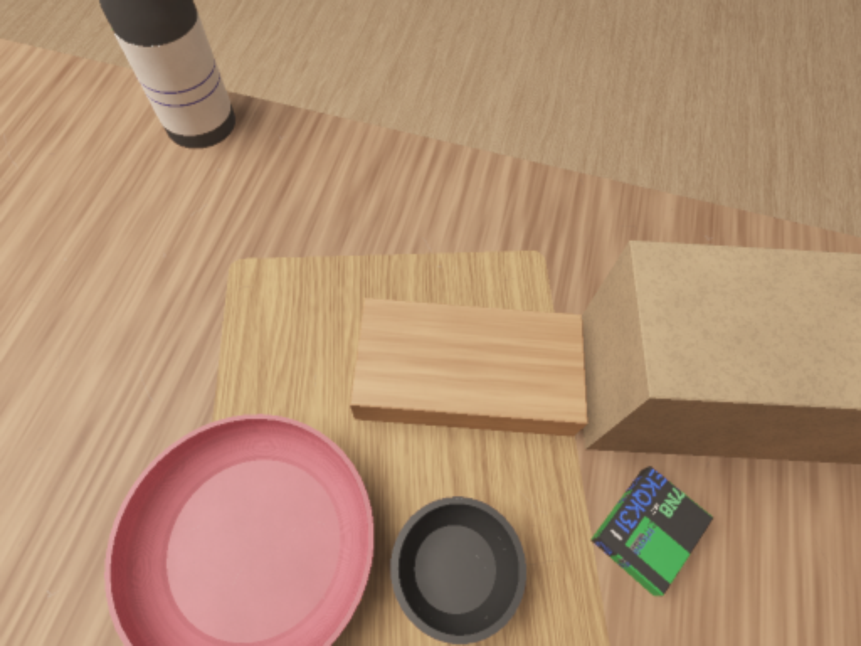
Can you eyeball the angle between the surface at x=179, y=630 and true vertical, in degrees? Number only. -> 56
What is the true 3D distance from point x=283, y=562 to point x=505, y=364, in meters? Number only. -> 0.169
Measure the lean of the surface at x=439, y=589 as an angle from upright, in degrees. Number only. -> 90
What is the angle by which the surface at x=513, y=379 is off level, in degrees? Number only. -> 0
